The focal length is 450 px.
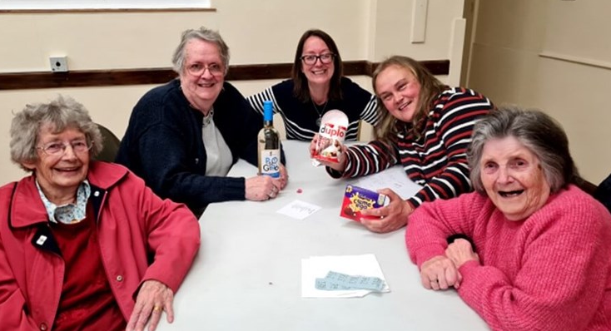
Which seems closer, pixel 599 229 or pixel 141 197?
pixel 599 229

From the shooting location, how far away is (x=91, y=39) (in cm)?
297

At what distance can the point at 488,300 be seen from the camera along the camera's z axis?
39.3 inches

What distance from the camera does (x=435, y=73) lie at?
3375 mm

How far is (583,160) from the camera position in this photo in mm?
3385

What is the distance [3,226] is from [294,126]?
152cm

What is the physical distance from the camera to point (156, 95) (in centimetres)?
176

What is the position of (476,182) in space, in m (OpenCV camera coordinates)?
(0.45, 0.05, 1.20)

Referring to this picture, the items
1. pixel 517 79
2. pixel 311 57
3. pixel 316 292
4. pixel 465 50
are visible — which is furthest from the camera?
pixel 465 50

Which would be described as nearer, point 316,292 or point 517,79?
point 316,292

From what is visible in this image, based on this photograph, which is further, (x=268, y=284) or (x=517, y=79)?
(x=517, y=79)

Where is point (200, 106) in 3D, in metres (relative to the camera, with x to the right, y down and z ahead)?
(-0.44, -0.24, 1.85)

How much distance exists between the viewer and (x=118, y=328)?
4.20 feet

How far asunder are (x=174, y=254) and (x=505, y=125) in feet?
2.95

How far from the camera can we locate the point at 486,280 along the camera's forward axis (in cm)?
104

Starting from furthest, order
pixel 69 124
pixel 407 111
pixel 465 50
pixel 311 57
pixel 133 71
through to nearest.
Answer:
1. pixel 465 50
2. pixel 133 71
3. pixel 311 57
4. pixel 407 111
5. pixel 69 124

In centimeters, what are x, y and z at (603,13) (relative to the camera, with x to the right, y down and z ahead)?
(203, -104, 309)

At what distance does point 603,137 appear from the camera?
3.18 m

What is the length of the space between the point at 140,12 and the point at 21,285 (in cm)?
228

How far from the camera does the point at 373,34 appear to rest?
3.20 metres

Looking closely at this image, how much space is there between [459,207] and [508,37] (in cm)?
340

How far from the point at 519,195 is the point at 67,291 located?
1.21 metres

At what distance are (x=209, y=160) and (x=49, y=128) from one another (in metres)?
0.71
